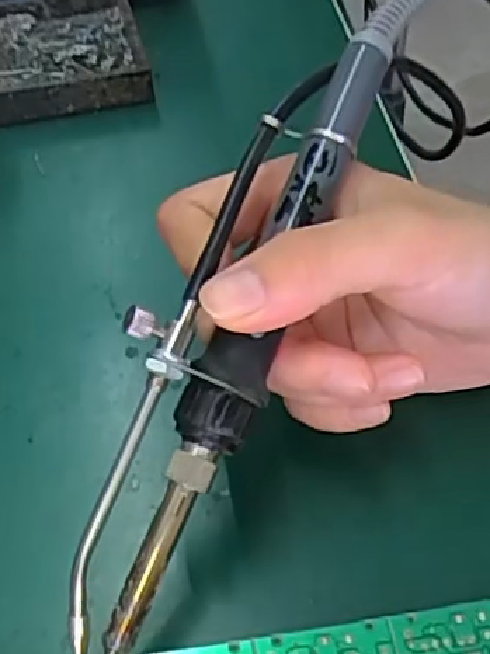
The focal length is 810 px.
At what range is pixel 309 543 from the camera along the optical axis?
248 millimetres

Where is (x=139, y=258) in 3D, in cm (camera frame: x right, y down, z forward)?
(-3.9, -2.5, 30.1)

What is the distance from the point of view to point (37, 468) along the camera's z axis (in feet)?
0.812

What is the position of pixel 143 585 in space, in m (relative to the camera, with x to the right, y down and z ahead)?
(-0.025, 0.063, 0.193)

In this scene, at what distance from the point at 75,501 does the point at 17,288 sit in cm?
9.1

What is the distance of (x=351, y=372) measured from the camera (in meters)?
0.211

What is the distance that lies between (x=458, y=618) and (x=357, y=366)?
6.9cm

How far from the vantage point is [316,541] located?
248mm

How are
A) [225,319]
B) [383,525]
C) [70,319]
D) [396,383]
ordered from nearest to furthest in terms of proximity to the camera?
[225,319] < [396,383] < [383,525] < [70,319]

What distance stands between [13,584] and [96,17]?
283 mm

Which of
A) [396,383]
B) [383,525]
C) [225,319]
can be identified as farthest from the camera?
[383,525]

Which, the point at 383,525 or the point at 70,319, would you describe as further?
the point at 70,319

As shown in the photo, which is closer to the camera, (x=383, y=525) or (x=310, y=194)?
(x=310, y=194)

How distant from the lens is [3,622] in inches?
8.40

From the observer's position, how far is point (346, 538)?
0.814 ft

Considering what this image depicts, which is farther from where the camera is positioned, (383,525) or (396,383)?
(383,525)

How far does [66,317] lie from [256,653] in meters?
0.137

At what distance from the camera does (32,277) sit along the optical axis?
29.6 centimetres

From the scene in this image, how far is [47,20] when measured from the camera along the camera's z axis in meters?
0.394

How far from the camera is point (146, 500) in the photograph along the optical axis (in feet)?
0.782

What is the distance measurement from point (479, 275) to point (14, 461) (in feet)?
0.486

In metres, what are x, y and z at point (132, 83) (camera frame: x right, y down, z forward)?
(-0.049, -0.105, 0.355)

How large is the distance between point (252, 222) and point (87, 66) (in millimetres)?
182
